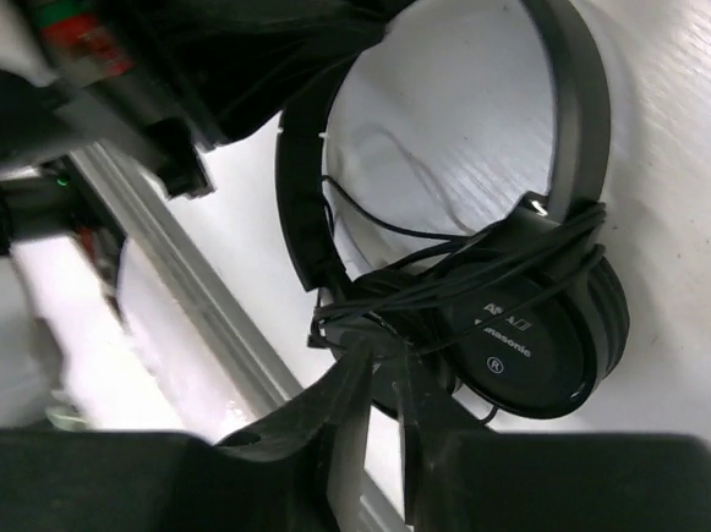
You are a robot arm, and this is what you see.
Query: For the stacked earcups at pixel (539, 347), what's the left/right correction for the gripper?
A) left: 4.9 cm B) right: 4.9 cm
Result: B
